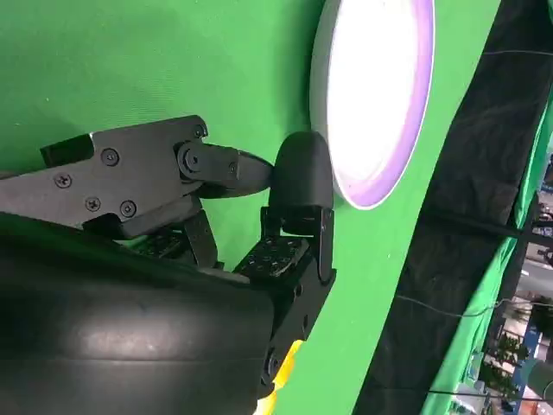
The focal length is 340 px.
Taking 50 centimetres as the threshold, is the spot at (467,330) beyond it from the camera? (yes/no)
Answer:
Yes.
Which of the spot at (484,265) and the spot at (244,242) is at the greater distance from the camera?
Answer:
The spot at (484,265).
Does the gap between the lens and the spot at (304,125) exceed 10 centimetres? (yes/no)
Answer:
Yes.
